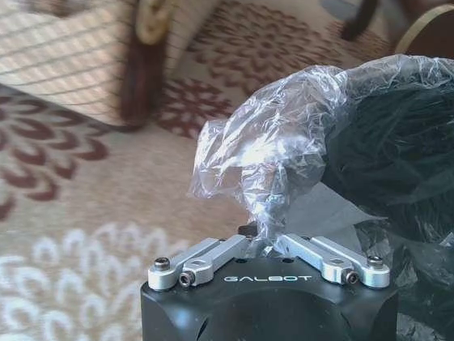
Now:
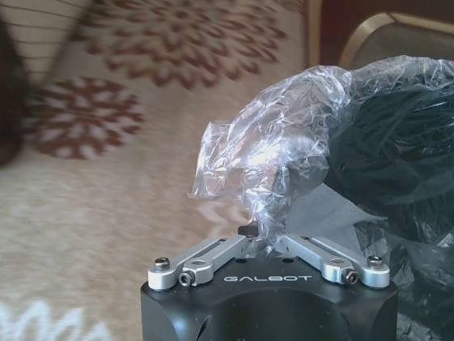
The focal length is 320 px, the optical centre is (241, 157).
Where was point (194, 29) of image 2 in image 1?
[276, 58]
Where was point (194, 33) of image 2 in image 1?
[276, 61]
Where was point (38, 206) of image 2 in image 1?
[158, 164]
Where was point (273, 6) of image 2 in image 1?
[339, 50]
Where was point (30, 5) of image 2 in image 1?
[182, 20]
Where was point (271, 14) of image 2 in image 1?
[337, 57]
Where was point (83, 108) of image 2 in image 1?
[191, 102]
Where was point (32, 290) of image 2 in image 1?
[154, 220]
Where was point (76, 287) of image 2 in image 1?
[184, 226]
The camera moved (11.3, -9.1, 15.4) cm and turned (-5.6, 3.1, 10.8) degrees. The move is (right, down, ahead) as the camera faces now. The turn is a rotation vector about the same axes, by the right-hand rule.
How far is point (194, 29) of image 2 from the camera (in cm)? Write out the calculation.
Match in image 1: (276, 58)
Lens distortion: small
With the camera's turn undone = (276, 58) rotated by (5.6, -3.1, -10.8) degrees = (237, 20)
Parallax in x = 237 - 194 = 43 px
Pixels from centre = 237 - 241 = -4 px
Depth = (focal length · move right - pixels from centre · move ahead) / parallax = (320 · 11.3 - (-4) · 15.4) / 43 = (3616 - (-61.6)) / 43 = 3677.6 / 43 = 85.5 cm
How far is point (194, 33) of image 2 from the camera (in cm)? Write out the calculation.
Match in image 1: (276, 61)
Lens distortion: small
With the camera's turn undone = (276, 61) rotated by (5.6, -3.1, -10.8) degrees = (237, 23)
Parallax in x = 237 - 194 = 43 px
Pixels from centre = 237 - 241 = -4 px
Depth = (focal length · move right - pixels from centre · move ahead) / parallax = (320 · 11.3 - (-4) · 15.4) / 43 = (3616 - (-61.6)) / 43 = 3677.6 / 43 = 85.5 cm
